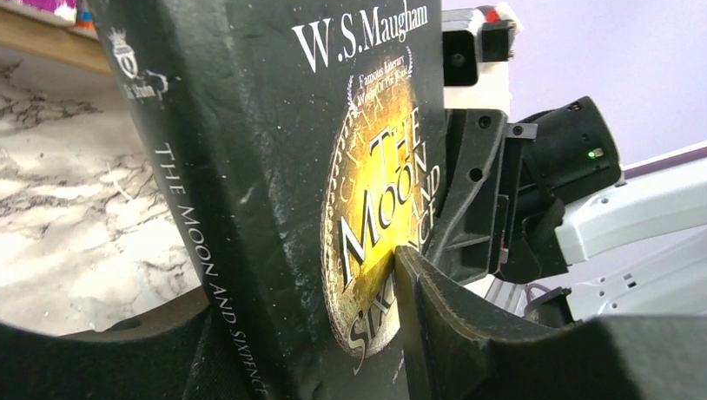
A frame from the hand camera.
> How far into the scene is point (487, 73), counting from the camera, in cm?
Approximately 24.1 centimeters.
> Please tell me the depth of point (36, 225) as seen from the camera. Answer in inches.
Approximately 8.9 inches.
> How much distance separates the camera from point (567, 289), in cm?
Approximately 42.0 centimeters.
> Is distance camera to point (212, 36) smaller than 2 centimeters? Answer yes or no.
No.
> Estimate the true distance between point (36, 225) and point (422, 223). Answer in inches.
Approximately 9.1 inches.
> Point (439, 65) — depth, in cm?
Approximately 17.8 centimeters.
